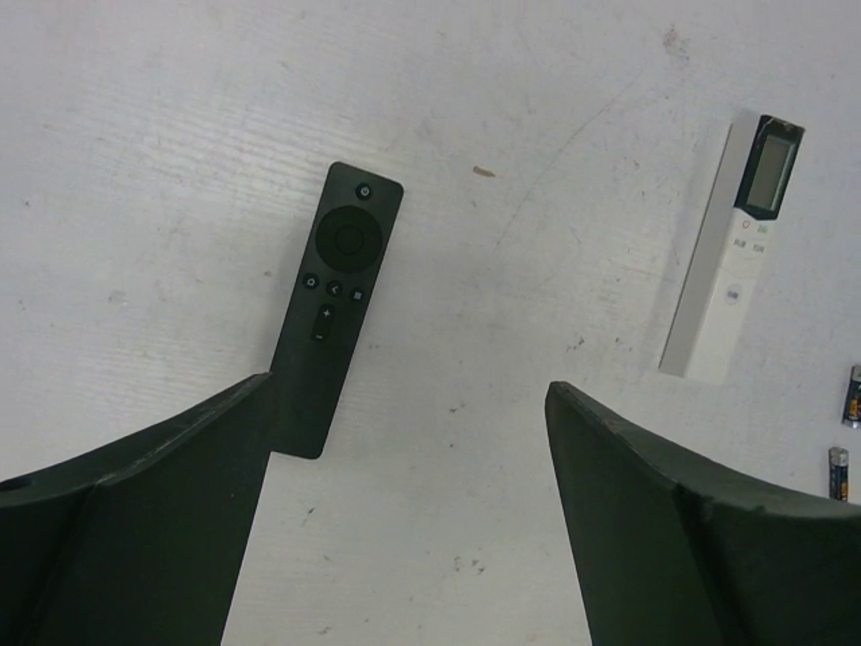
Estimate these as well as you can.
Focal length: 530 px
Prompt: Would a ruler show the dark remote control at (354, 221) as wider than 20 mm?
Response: yes

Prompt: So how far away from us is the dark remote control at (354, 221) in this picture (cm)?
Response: Looks like 25.8 cm.

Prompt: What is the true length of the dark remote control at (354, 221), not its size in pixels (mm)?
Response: 149 mm, roughly.

